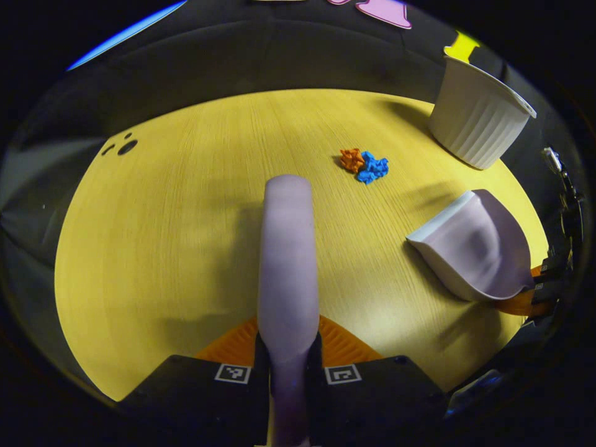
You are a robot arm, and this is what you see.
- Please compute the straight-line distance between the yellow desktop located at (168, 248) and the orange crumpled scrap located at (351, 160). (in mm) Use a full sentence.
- Taking depth into account, the yellow desktop located at (168, 248) and the orange crumpled scrap located at (351, 160) are 253 millimetres apart.
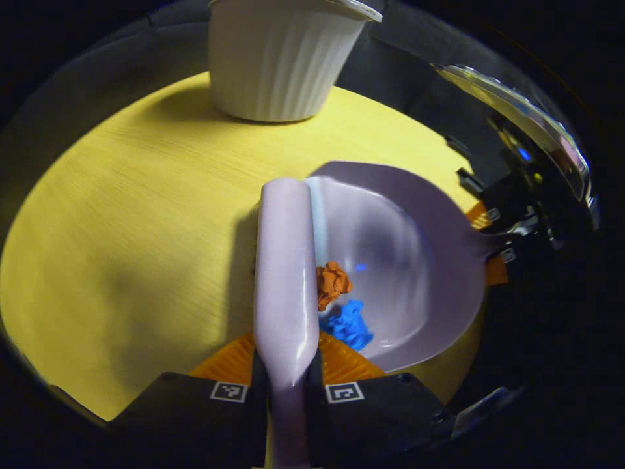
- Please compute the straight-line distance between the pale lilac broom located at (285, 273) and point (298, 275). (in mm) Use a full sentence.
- Taking depth into account, the pale lilac broom located at (285, 273) and point (298, 275) are 8 millimetres apart.
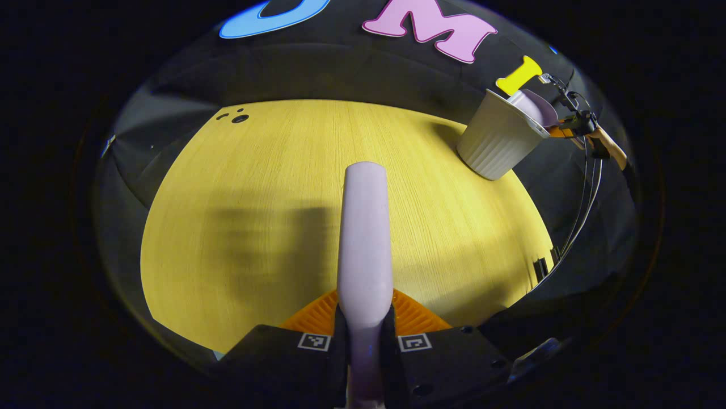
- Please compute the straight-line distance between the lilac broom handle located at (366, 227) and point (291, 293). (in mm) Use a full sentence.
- Taking depth into account, the lilac broom handle located at (366, 227) and point (291, 293) are 172 millimetres apart.
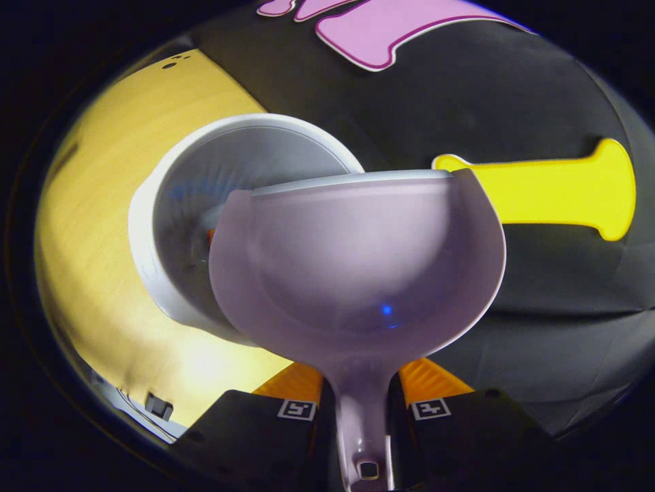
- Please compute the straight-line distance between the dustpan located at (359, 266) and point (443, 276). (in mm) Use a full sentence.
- Taking depth into account, the dustpan located at (359, 266) and point (443, 276) are 65 millimetres apart.
